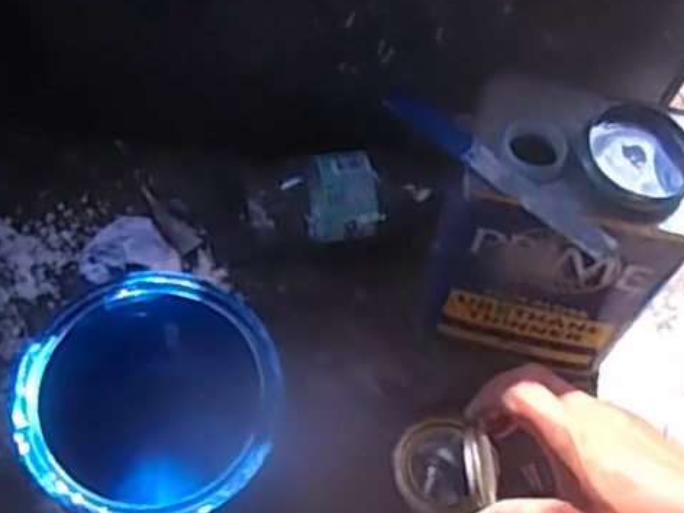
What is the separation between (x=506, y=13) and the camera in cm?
68.4

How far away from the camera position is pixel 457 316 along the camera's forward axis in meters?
0.79

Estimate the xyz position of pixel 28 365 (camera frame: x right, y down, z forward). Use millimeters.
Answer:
(-197, 69, 590)

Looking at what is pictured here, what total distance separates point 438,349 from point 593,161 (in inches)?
11.15

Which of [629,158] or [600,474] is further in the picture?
[629,158]

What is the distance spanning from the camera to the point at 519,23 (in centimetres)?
69.3

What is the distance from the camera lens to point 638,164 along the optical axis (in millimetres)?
641

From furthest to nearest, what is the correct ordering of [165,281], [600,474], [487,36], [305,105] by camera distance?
[305,105] → [487,36] → [165,281] → [600,474]

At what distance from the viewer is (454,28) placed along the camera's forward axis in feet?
2.31

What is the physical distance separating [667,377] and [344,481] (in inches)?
12.42

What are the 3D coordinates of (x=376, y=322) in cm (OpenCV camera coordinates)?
(3.1, 5.9, 85.8)

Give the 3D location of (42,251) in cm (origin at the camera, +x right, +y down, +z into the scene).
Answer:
(-27.4, -0.5, 85.8)

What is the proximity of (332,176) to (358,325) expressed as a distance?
0.14m

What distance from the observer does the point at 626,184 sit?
62.3 centimetres

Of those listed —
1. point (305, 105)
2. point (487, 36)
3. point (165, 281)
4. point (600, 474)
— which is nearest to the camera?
point (600, 474)

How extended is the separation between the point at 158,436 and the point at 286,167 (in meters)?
0.26

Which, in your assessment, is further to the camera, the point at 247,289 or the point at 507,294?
the point at 247,289

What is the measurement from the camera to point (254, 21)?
73.7 centimetres

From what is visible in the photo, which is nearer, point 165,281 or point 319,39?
point 165,281

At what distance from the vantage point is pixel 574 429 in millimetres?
516

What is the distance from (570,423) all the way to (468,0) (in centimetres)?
31.9

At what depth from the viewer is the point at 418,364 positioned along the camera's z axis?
850mm
